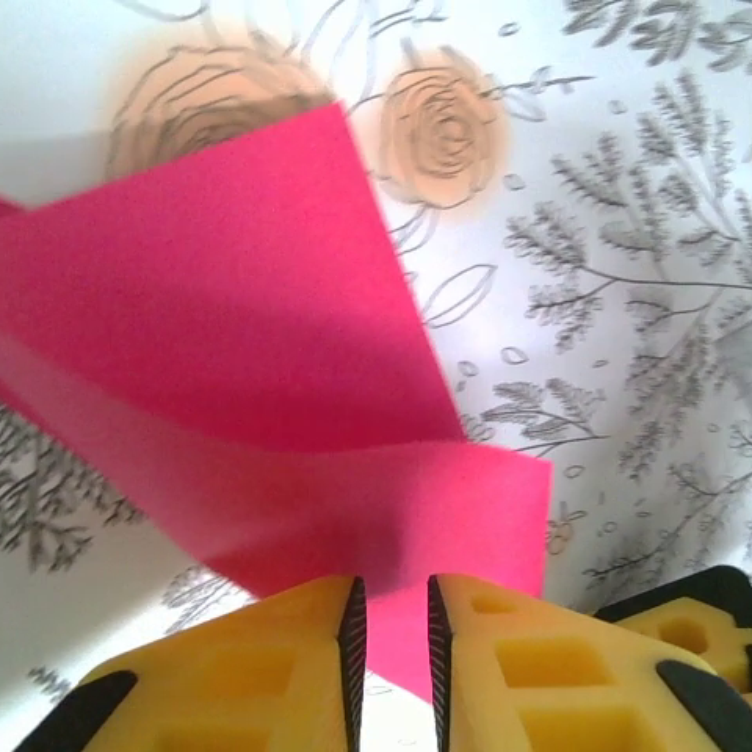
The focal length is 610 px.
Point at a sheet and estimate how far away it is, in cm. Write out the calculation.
Pixel: (224, 361)
Endpoints: (122, 492), (364, 170)
Apparent size = sqrt((364 - 122)**2 + (492 - 170)**2) = 403 px
Actual size ~ 6.8 cm
Depth = focal length * actual size / apparent size = 610 * 6.8 / 403 = 10.3 cm
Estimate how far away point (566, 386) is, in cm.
14.5
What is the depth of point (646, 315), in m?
0.158
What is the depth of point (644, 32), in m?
0.144
